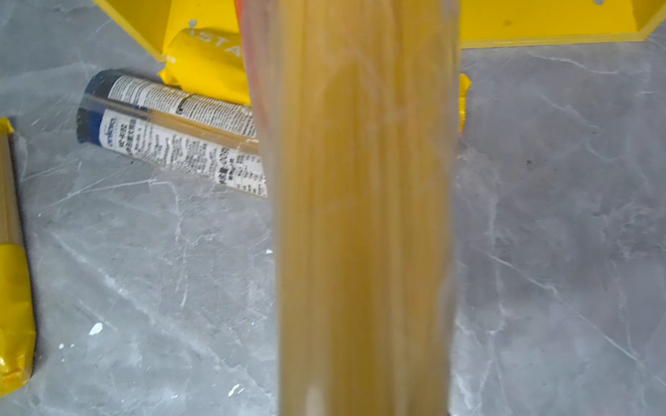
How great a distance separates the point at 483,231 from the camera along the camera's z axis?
284 millimetres

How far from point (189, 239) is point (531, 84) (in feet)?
1.188

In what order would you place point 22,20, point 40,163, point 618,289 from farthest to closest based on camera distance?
point 22,20, point 40,163, point 618,289

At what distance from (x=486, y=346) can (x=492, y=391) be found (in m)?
0.031

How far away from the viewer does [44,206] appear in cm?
38.0

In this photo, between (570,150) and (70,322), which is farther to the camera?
(70,322)

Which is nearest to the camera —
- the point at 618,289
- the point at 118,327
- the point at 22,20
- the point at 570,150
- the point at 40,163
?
the point at 618,289

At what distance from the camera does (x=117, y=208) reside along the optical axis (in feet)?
1.186

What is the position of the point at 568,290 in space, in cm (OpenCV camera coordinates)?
(19.7, 6.4, 26.1)

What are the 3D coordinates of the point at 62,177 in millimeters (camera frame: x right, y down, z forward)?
(-289, -31, 384)

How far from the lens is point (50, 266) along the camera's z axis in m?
0.361

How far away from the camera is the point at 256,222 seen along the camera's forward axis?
32.8cm

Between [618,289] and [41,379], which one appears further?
[41,379]

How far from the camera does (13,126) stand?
1.353 ft

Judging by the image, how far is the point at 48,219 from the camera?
0.375 metres

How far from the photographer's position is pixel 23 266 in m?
0.357

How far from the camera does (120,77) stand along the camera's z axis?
0.360 m

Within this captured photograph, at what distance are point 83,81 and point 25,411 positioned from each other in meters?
0.320

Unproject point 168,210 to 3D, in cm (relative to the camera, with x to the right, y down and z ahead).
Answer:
(-16.3, 0.2, 35.0)

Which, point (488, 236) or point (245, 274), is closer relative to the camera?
point (488, 236)

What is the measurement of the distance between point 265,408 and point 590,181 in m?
0.338

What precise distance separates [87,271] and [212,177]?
15.7 cm

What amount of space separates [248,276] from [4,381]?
0.707ft
